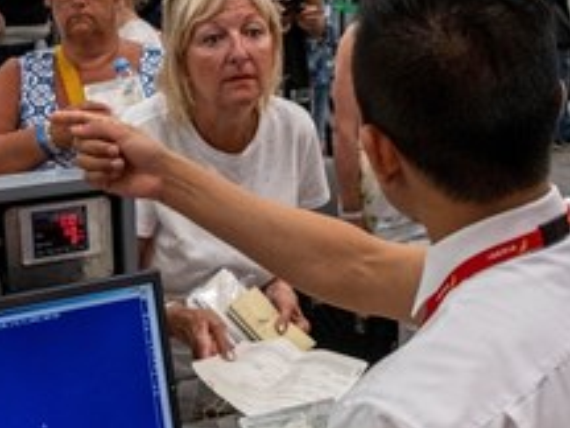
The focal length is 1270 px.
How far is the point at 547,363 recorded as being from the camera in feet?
3.66

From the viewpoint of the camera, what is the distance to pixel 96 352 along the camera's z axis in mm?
1709

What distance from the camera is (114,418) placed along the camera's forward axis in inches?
68.0

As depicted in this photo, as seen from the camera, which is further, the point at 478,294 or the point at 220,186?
the point at 220,186

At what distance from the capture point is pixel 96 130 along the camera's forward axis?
6.48 ft

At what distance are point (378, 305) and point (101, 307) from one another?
414 mm

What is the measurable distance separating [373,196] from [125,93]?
33.9 inches

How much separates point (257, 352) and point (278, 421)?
23 cm

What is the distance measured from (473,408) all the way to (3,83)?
2.69 m

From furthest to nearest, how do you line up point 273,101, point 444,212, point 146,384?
1. point 273,101
2. point 146,384
3. point 444,212

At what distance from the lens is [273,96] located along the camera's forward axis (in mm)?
2915

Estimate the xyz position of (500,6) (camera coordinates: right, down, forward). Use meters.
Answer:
(0.20, -0.19, 1.20)

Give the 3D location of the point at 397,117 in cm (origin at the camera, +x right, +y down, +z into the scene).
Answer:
(11, -9, 123)

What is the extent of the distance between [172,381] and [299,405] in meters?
0.30

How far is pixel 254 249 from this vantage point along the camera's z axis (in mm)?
1965

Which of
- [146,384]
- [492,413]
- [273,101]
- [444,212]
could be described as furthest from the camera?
[273,101]

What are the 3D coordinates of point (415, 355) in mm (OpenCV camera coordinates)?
(113, 123, 1114)

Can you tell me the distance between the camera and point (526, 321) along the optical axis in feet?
3.71

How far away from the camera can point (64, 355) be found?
168 cm

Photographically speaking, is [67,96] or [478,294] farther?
[67,96]

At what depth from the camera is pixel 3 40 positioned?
20.8 ft

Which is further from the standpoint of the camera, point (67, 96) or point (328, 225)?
point (67, 96)

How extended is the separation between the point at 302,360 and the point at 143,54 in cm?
183
